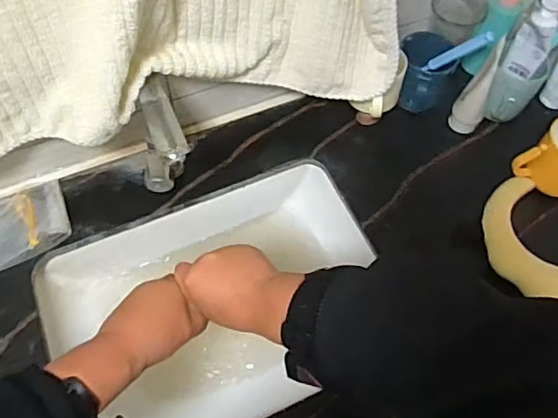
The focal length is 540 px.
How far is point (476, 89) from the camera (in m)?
0.769
